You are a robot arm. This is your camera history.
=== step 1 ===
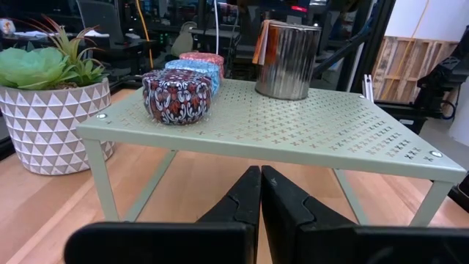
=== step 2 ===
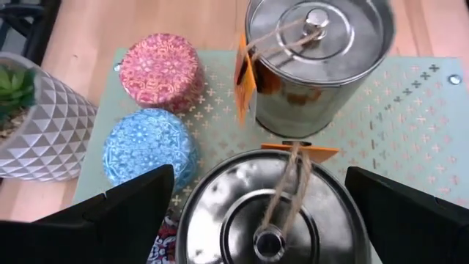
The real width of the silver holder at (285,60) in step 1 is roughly 6.2cm.
